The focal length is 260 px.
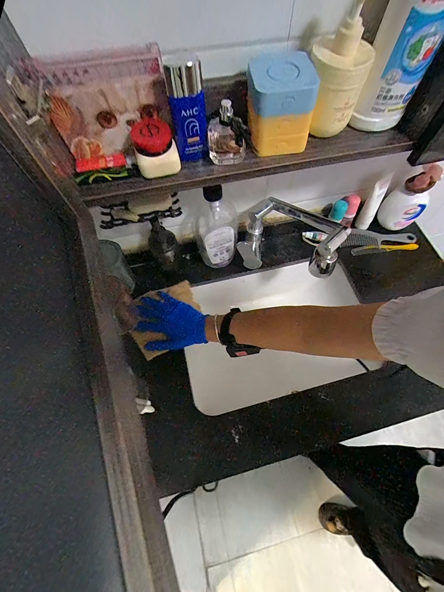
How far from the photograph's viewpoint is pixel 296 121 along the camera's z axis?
350 mm

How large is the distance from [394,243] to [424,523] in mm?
600

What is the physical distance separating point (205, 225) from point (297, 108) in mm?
295

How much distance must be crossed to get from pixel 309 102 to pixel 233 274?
15.73 inches

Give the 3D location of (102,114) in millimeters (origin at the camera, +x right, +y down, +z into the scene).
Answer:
(-145, -221, 340)

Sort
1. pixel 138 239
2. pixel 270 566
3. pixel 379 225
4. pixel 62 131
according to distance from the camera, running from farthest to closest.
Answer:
pixel 270 566, pixel 379 225, pixel 138 239, pixel 62 131

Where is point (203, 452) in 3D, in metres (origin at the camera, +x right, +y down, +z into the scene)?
(-0.033, 0.296, 0.473)

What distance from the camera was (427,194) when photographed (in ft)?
1.95

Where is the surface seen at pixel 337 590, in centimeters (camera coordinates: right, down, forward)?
(45.6, 116.0, 92.7)

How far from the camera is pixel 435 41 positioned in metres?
0.32

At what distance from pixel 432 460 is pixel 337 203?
22.50 inches

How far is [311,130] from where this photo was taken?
0.39 m

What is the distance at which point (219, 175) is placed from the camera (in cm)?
37.7

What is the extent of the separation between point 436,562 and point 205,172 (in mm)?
696

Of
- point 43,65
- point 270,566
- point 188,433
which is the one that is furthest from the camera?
point 270,566

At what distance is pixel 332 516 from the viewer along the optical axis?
0.98m

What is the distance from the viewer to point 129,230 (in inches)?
23.94

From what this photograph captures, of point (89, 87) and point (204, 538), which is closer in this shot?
point (89, 87)

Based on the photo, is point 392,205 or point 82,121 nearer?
point 82,121

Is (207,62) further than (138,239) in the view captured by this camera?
No

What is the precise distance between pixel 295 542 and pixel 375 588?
1.070 ft

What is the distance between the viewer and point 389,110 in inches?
15.06

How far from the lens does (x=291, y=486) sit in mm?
1093
